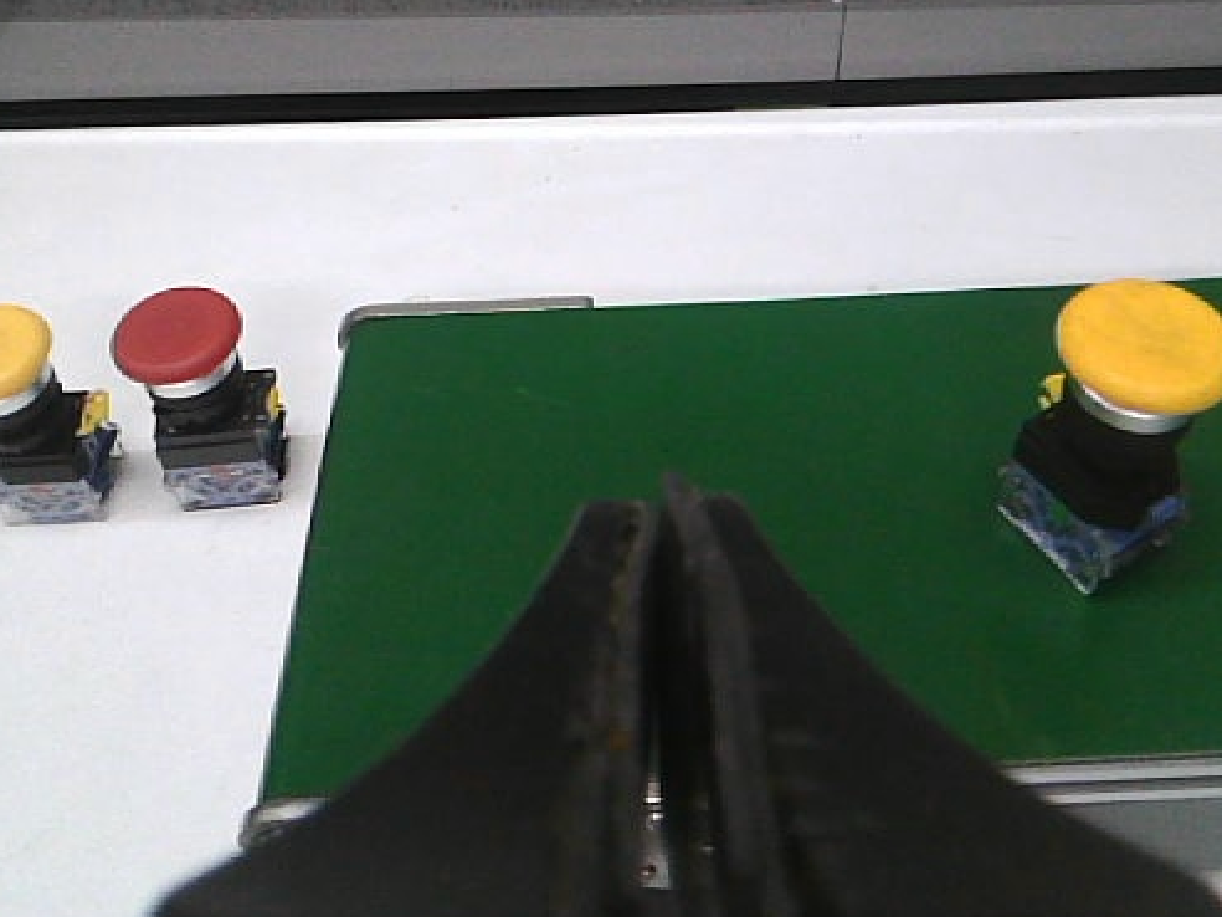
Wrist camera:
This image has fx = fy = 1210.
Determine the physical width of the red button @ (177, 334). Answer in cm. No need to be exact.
4 cm.
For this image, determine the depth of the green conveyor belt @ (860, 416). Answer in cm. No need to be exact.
35 cm.
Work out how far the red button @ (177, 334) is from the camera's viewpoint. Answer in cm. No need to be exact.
37 cm.
